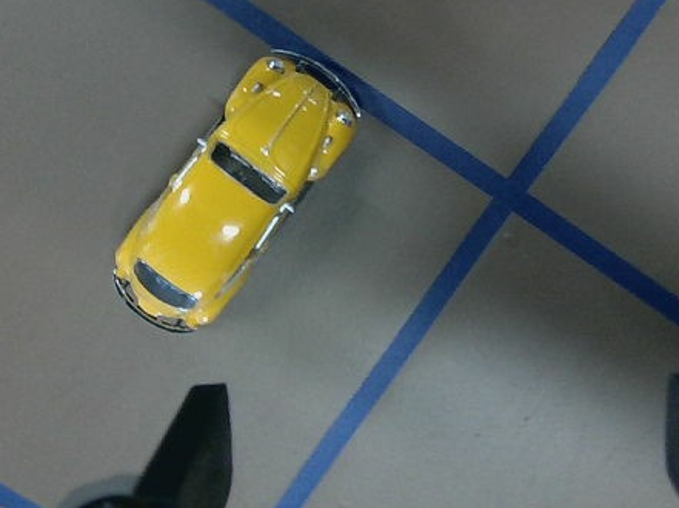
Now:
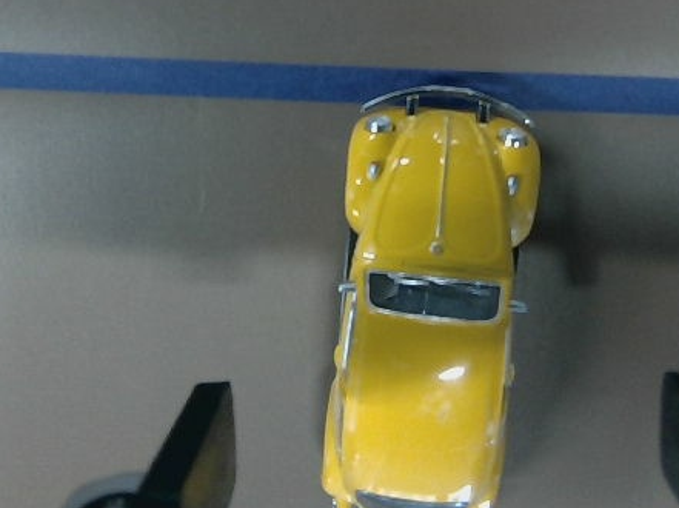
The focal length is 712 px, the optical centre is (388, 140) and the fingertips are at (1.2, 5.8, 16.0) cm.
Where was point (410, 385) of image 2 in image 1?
[206, 213]
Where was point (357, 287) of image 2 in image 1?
[208, 146]
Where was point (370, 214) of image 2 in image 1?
[239, 112]
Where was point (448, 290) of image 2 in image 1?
[257, 175]
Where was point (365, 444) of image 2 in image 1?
[158, 240]
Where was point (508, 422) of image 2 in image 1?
[248, 278]
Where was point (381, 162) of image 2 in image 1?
[263, 85]
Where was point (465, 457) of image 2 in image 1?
[208, 277]
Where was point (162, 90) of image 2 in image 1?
out of view
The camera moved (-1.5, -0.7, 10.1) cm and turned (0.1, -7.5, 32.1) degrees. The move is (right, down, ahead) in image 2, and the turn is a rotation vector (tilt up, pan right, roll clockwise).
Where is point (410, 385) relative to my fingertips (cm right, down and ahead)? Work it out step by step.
Same point in image 1: (206, 213)
Lens distortion: small
Corrected for the turn = (206, 213) rotated by (-0.1, 7.5, -32.1) degrees = (363, 272)
Shift in y = 272 - 385 = -113 px
Pixels from centre = 272 - 140 = 132 px
Depth = (focal length × move down - pixels from centre × move ahead) / shift = (712 × (-0.7) - 132 × 10.1) / (-113) = (-498.4 - 1333.2) / (-113) = -1831.6 / (-113) = 16.2 cm
Right of the camera = (x - centre x) × depth / focal length = (410 - 388) × 16.2 / 712 = 0.5 cm
Down from the camera = (y - centre y) × depth / focal length = (385 - 140) × 16.2 / 712 = 5.6 cm
Offset = (right, down, depth) - fingertips = (0.5, 5.6, 16.2) - (1.2, 5.8, 16.0) = (-0.7, -0.2, 0.2) cm
If I closed now, would that point be between the fingertips? yes
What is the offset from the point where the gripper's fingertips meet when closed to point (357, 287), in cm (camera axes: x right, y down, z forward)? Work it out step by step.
Same point in image 1: (208, 146)
Lens distortion: small
Corrected for the turn = (208, 146) rotated by (-0.1, 7.5, -32.1) degrees = (330, 215)
Shift in y = 215 - 287 = -72 px
Pixels from centre = 215 - 140 = 75 px
Depth = (focal length × move down - pixels from centre × move ahead) / shift = (712 × (-0.7) - 75 × 10.1) / (-72) = (-498.4 - 757.5) / (-72) = -1255.9 / (-72) = 17.4 cm
Right of the camera = (x - centre x) × depth / focal length = (357 - 388) × 17.4 / 712 = -0.8 cm
Down from the camera = (y - centre y) × depth / focal length = (287 - 140) × 17.4 / 712 = 3.6 cm
Offset = (right, down, depth) - fingertips = (-0.8, 3.6, 17.4) - (1.2, 5.8, 16.0) = (-2.0, -2.2, 1.4) cm
If I closed now, would that point be between the fingertips? no
